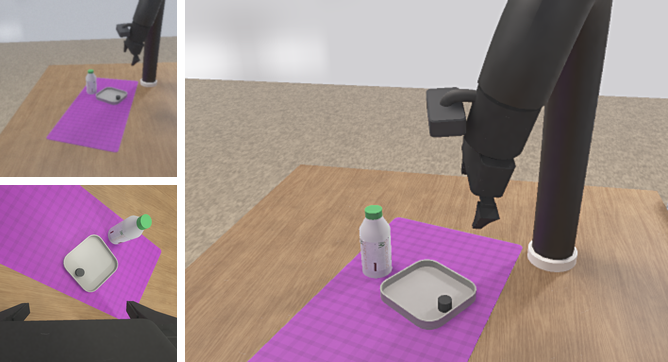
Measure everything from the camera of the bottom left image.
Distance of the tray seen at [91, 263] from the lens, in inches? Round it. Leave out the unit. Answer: 14
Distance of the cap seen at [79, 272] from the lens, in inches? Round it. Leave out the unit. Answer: 13
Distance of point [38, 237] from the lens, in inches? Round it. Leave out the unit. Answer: 13
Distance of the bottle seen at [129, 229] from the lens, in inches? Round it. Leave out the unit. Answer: 12
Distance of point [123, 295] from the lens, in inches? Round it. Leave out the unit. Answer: 16
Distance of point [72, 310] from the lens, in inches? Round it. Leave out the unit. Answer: 14
